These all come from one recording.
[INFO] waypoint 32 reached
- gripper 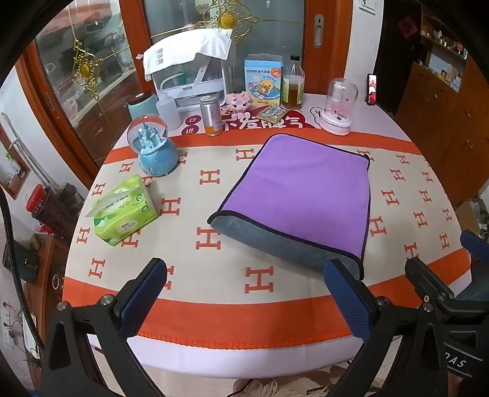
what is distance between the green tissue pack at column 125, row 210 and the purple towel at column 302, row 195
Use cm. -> approximately 35.6 cm
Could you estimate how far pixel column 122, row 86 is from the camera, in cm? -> approximately 131.3 cm
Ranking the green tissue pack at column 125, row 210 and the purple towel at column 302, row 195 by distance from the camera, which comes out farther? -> the purple towel
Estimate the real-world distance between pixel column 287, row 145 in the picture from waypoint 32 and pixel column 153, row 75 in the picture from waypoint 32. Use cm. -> approximately 50.4 cm
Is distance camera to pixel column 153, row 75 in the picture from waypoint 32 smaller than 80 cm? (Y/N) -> Y
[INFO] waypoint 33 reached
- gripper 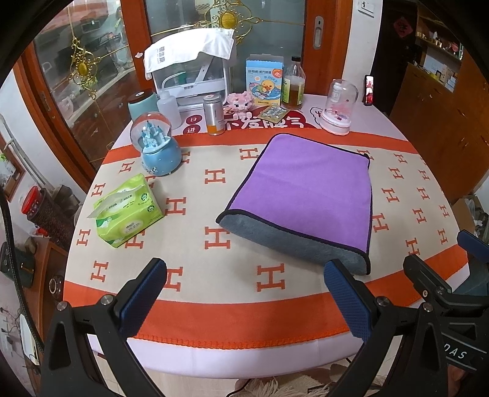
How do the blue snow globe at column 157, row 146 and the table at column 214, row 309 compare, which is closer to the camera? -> the table
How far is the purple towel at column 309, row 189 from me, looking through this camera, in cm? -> approximately 38.7 cm
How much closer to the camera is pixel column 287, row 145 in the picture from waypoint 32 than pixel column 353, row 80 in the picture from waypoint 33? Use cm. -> 15.4 cm
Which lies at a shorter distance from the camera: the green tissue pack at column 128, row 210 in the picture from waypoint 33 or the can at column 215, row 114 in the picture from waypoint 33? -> the green tissue pack
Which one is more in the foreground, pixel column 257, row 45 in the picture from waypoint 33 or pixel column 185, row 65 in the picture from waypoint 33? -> pixel column 185, row 65 in the picture from waypoint 33
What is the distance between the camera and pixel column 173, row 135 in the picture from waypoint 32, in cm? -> approximately 53.8 cm
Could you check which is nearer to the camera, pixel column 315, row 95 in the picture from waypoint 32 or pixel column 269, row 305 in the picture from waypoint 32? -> pixel column 269, row 305 in the picture from waypoint 32
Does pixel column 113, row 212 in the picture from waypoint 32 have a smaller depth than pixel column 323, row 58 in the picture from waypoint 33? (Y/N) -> Y
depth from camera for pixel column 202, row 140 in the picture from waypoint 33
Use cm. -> approximately 49.9 cm
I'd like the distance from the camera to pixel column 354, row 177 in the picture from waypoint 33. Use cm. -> approximately 40.2 cm
